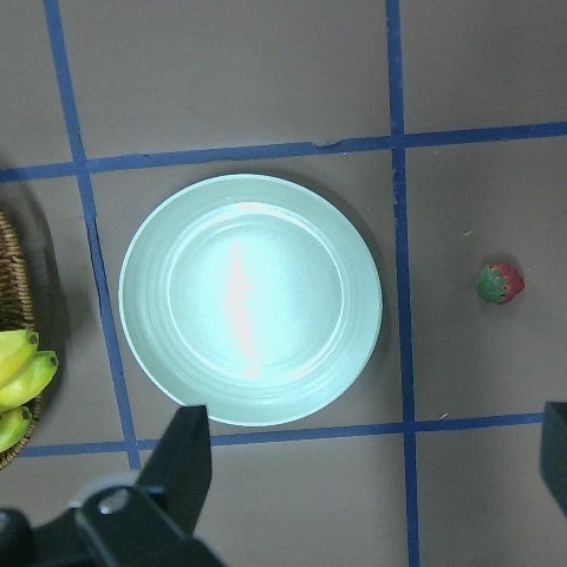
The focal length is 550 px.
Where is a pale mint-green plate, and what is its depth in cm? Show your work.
Location: (251, 289)
Edges: (119, 300), (380, 300)
Span in pixels = 380 − 119 = 261 px
Real span ≈ 19.8 cm
Depth = focal length × real span / span in pixels = 550 × 19.8 / 261 = 41.7 cm
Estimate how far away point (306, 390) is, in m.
0.444
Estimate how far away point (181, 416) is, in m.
0.136
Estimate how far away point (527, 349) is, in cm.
45.3
